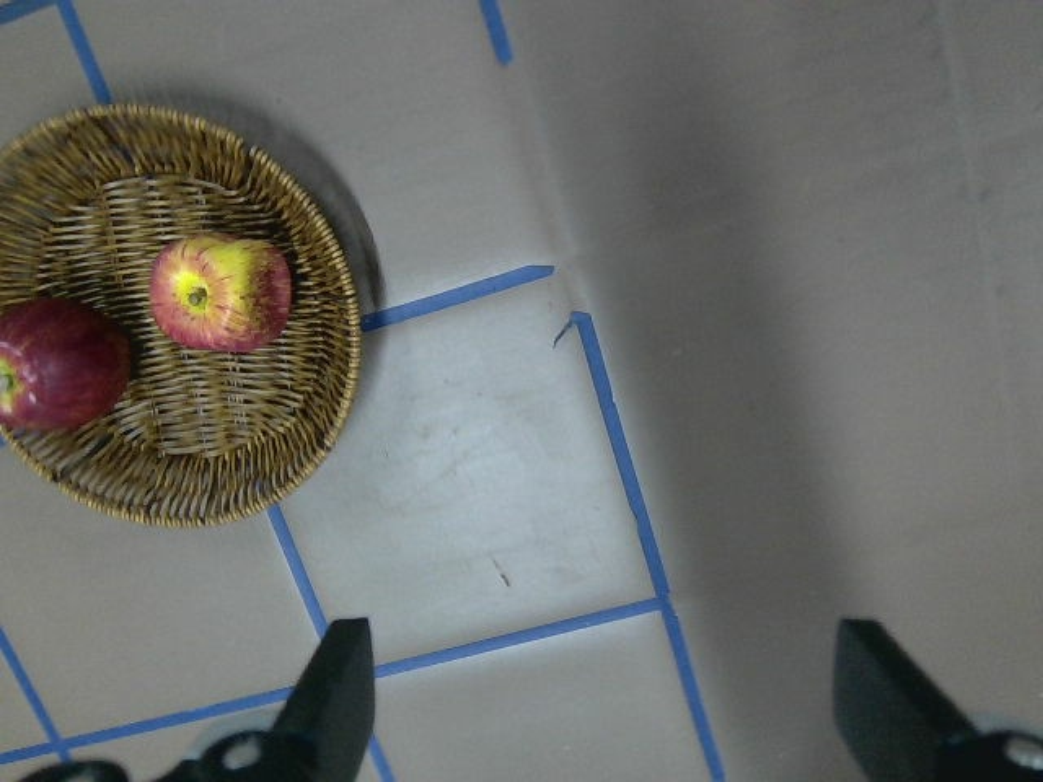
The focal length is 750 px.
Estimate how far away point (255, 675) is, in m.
0.544
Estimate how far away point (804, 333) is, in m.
0.463
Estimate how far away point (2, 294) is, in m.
0.461
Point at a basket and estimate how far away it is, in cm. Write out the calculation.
Location: (212, 435)
Edges: (180, 113), (180, 525)
Apparent span = 525 - 113 = 412 px
True span ≈ 24.5 cm
Distance = focal length * true span / apparent span = 750 * 24.5 / 412 = 44.6 cm
